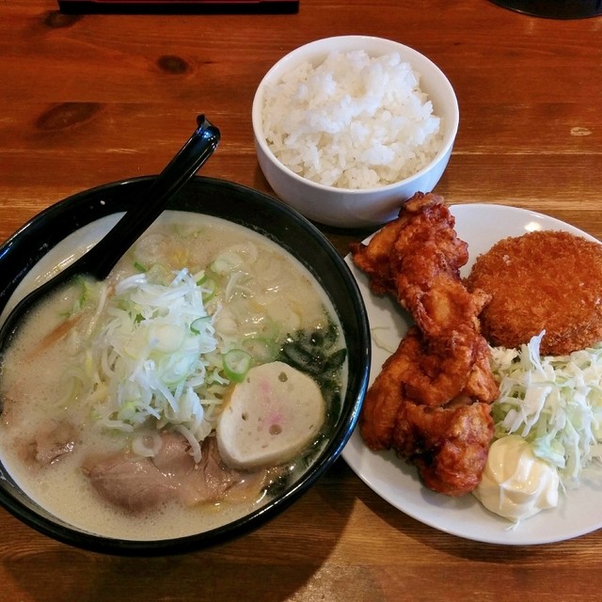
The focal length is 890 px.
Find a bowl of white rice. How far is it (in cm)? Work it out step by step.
Position in the image: (354, 128)
Endpoints: (258, 150), (457, 103)
Size in the image = √((457 − 258)² + (150 − 103)²) = 204 px
True size ≈ 12.3 cm
Depth = focal length × true size ÷ size in the image = 890 × 12.3 ÷ 204 = 53.7 cm
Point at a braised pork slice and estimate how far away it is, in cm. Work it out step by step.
Position in the image: (171, 478)
Endpoints: (88, 476), (267, 478)
Size in the image = √((267 − 88)² + (478 − 476)²) = 179 px
True size ≈ 8.4 cm
Depth = focal length × true size ÷ size in the image = 890 × 8.4 ÷ 179 = 41.8 cm
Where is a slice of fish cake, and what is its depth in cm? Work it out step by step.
Position in the image: (269, 417)
Endpoints: (224, 461), (311, 378)
Size in the image = √((311 − 224)² + (461 − 378)²) = 120 px
True size ≈ 5.8 cm
Depth = focal length × true size ÷ size in the image = 890 × 5.8 ÷ 120 = 43.0 cm
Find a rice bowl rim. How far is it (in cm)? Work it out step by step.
Position in the image: (372, 52)
Endpoints: (257, 91), (458, 106)
Size in the image = √((458 − 257)² + (106 − 91)²) = 202 px
True size ≈ 12.8 cm
Depth = focal length × true size ÷ size in the image = 890 × 12.8 ÷ 202 = 56.4 cm
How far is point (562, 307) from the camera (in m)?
0.49
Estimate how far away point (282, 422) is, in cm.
42.9
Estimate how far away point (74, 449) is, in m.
0.42
